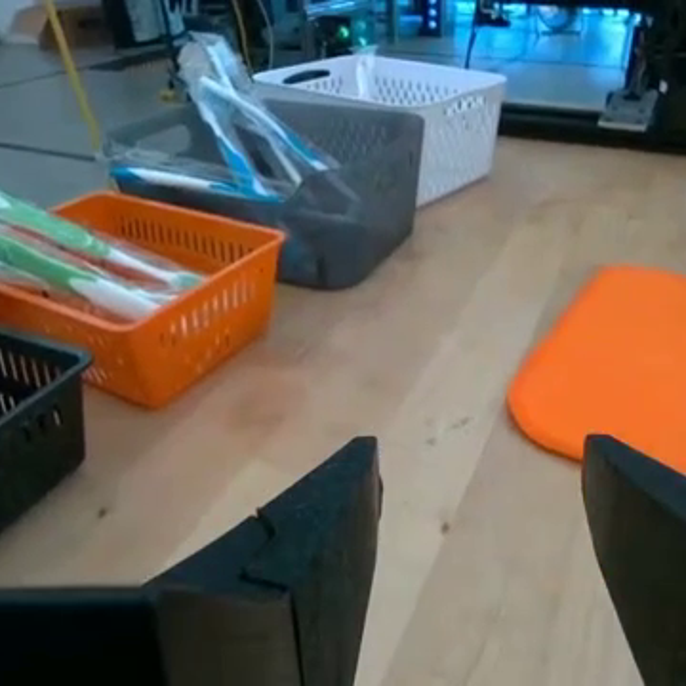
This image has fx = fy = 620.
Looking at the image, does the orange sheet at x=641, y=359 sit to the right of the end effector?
yes

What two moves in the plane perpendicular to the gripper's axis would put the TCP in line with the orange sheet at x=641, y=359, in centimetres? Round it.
Shift 11 cm right and 6 cm down.

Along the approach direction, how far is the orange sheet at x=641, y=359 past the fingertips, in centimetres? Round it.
Around 21 cm forward.

